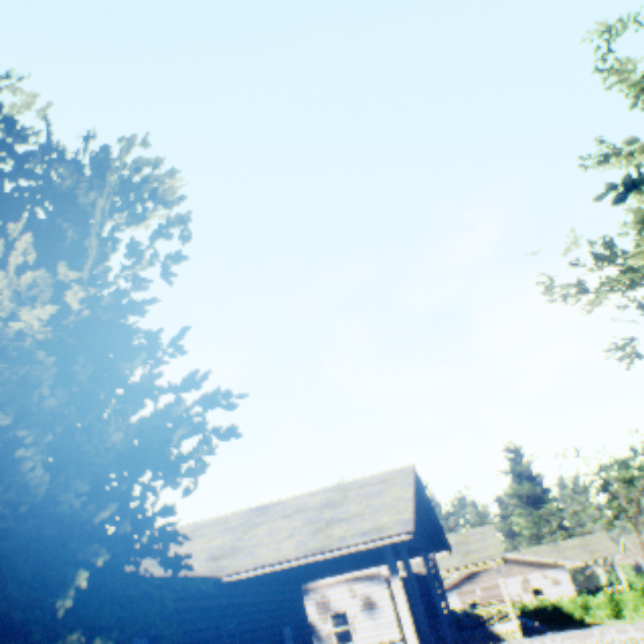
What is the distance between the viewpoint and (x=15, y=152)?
4.79 meters

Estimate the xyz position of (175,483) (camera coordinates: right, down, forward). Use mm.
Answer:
(-818, 876, 3428)

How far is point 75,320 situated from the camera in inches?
159

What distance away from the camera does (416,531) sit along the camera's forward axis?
2003 centimetres

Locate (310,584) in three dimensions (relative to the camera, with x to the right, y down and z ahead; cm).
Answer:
(-80, 1291, 3188)

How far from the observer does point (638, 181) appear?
491 centimetres

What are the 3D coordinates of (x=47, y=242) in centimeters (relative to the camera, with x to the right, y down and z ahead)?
(-216, -62, 481)

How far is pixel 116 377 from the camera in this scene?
4.34 m

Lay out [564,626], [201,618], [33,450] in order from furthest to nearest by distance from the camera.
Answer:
1. [564,626]
2. [201,618]
3. [33,450]

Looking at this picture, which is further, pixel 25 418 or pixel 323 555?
pixel 323 555

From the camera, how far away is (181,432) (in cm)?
375

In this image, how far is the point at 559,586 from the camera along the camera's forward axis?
52.8 metres

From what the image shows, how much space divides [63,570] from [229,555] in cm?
1286

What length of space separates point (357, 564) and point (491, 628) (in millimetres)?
22477

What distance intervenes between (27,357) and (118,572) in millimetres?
1443

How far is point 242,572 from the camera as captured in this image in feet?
46.1

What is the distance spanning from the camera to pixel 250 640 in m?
17.8

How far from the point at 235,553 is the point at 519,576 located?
44.4m

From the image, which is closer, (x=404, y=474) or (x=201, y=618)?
(x=201, y=618)

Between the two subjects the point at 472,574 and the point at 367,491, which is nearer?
the point at 367,491

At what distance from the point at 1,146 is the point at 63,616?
10.9 ft

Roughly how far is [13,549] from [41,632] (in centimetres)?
45

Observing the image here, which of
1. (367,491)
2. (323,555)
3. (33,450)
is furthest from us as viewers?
(367,491)
